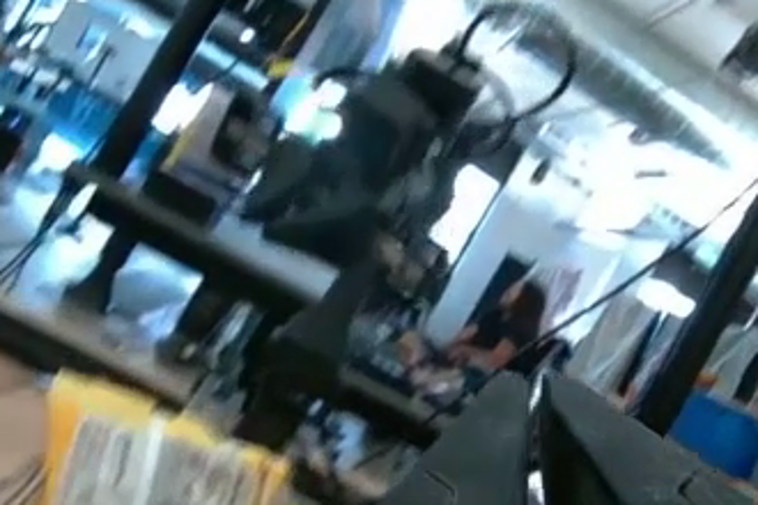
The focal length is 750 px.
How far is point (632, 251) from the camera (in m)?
5.132
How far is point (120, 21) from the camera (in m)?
4.613
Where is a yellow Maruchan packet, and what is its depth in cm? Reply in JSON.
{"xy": [161, 487], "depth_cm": 36.9}
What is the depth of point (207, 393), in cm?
84.8
